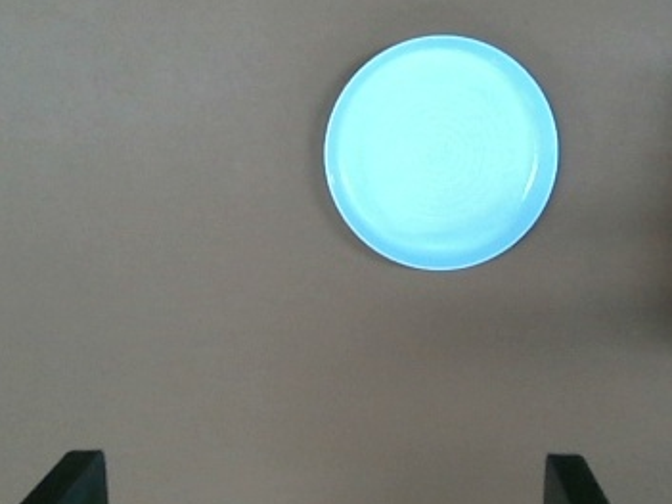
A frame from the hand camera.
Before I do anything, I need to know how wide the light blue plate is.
7.4 in
